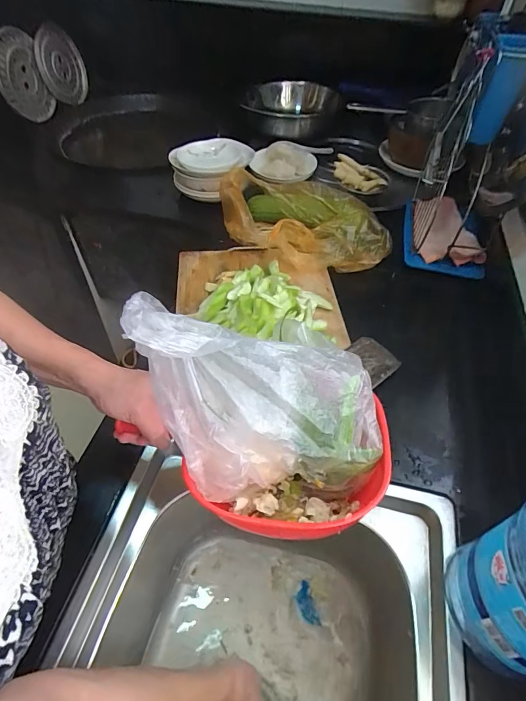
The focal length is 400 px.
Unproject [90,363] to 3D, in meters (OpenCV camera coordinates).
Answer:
(-0.179, 0.013, 0.414)

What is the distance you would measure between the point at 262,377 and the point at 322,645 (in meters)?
0.477

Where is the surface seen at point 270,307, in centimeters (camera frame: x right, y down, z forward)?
(1.1, -6.6, 60.2)

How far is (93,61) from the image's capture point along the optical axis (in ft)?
3.979

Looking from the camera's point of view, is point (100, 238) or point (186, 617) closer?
point (186, 617)

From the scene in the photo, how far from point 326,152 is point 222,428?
2.972 ft

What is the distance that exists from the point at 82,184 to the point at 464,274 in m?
0.910

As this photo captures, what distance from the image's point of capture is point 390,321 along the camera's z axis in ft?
2.302

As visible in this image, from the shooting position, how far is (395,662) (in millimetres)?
608

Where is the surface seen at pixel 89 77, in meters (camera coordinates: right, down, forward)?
(-0.540, -0.849, 1.239)

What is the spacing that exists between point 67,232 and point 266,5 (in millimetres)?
839

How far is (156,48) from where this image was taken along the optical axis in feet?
3.868

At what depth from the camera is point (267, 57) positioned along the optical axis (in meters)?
1.031

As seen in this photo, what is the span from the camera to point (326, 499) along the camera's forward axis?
1.347 ft

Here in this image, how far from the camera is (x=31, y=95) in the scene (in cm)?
110.6

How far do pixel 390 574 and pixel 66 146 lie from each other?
134.7 cm

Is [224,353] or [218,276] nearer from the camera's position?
[224,353]

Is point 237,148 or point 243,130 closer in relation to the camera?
point 237,148

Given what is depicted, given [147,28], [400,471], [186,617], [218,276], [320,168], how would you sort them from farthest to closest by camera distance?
[147,28], [320,168], [218,276], [186,617], [400,471]

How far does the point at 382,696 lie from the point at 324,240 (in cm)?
74.7

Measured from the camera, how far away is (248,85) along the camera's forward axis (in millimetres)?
1146

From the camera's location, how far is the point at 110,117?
1.300 m

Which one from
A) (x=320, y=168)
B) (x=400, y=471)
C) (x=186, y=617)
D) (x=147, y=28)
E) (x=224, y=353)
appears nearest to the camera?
(x=224, y=353)
